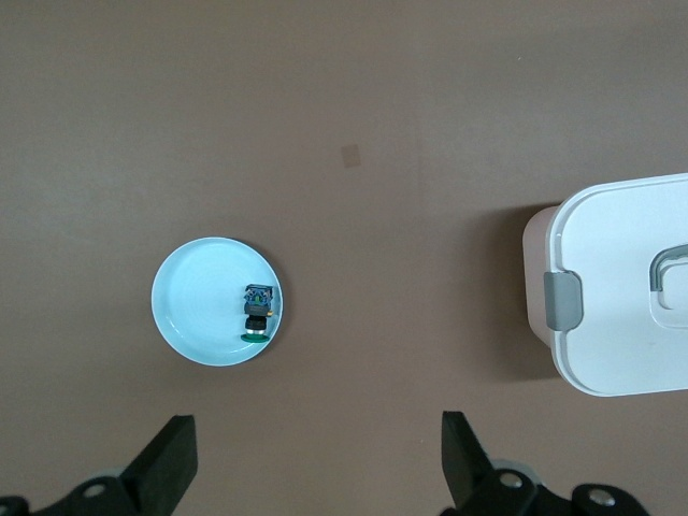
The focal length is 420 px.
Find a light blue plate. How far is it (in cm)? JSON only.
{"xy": [199, 312], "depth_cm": 60.0}
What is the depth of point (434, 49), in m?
0.56
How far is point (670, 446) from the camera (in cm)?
62.3
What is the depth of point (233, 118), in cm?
57.3
